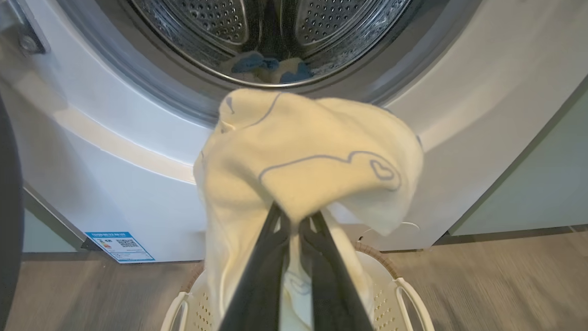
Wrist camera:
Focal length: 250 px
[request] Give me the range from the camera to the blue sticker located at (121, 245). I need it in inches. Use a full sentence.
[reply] From the viewpoint of this photo, the blue sticker located at (121, 245) is 15.8 in away.
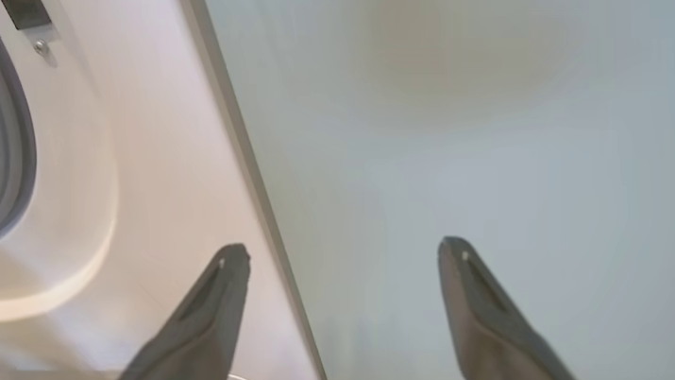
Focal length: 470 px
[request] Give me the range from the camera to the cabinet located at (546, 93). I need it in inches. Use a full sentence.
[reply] From the viewpoint of this photo, the cabinet located at (546, 93) is 9.6 in away.
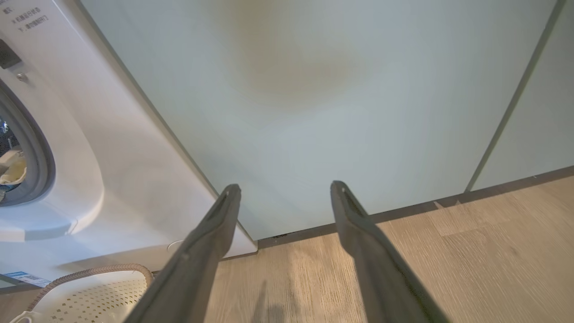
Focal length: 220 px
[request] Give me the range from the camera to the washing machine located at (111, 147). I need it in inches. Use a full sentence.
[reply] From the viewpoint of this photo, the washing machine located at (111, 147) is 9.7 in away.
